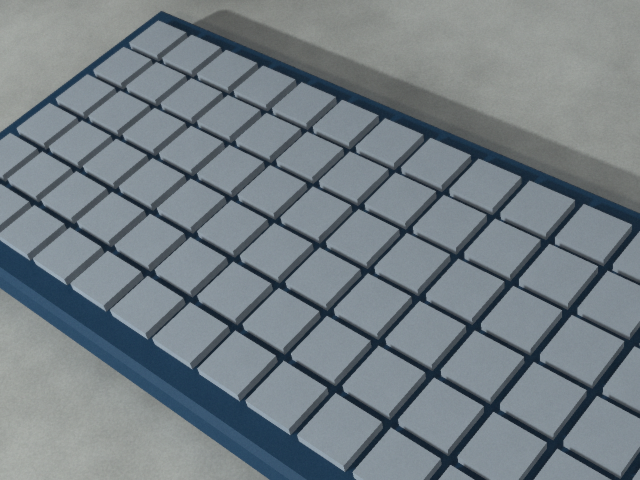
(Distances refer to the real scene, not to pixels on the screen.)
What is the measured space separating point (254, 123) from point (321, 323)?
93mm

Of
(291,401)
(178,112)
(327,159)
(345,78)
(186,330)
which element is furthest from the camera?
(345,78)

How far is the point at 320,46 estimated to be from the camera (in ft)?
1.37

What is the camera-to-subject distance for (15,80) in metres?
0.43

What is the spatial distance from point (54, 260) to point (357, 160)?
0.10m

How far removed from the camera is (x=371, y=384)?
28.5 cm

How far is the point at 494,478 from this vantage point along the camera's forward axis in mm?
261

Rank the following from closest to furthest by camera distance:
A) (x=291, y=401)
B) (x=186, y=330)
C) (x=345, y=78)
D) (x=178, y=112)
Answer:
1. (x=291, y=401)
2. (x=186, y=330)
3. (x=178, y=112)
4. (x=345, y=78)

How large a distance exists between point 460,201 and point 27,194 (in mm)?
148

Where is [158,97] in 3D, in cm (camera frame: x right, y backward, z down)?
(-5.9, -38.4, -5.2)

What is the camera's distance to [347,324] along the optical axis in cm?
30.4

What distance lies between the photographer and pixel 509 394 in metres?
0.28

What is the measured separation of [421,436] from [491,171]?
0.319ft

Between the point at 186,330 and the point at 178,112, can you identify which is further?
the point at 178,112

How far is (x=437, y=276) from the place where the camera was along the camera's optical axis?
12.25 inches

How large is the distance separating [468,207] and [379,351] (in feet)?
0.19

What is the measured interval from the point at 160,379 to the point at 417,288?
78 mm

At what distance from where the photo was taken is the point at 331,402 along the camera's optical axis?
284mm

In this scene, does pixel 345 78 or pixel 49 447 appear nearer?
pixel 49 447

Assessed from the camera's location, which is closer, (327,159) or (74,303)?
(74,303)

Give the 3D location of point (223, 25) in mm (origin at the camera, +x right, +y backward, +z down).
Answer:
(-40, -437, -89)

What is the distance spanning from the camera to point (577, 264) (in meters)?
0.30

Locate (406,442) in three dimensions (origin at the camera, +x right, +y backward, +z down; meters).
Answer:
(0.022, -0.272, 0.052)
